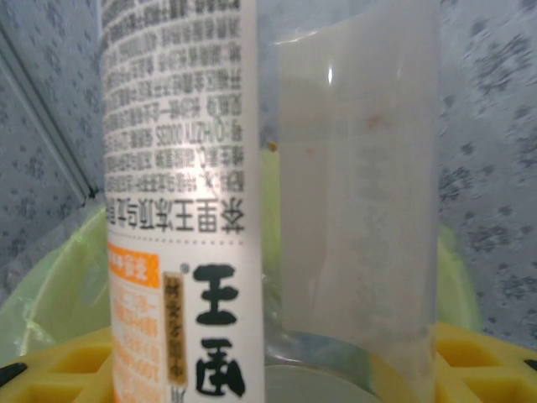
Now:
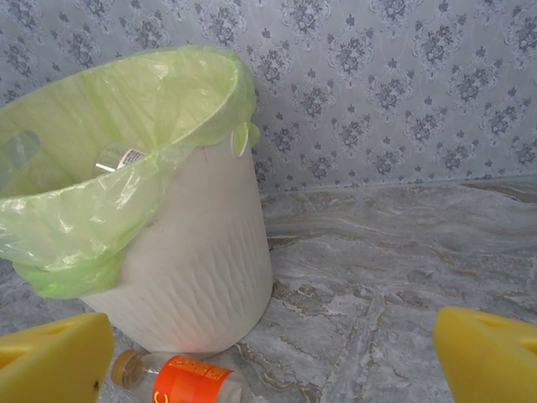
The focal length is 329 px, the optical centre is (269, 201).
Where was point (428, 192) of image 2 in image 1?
out of view
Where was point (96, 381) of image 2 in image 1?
on the gripper
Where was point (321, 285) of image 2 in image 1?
out of view
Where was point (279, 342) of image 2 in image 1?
out of view
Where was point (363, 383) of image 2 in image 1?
out of view
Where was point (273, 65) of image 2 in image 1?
[456, 183]
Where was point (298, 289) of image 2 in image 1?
out of view
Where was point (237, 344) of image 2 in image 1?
out of view
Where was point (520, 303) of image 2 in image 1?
out of view
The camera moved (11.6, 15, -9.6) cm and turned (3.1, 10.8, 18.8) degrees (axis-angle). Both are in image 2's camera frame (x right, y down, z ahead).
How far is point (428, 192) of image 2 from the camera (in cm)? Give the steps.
Same point in image 1: out of view, so can't triangulate
Depth ≈ 55.7 cm
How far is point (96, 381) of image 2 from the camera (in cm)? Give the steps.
Same point in image 1: it moves with the camera, so can't triangulate
Depth ≈ 8.7 cm
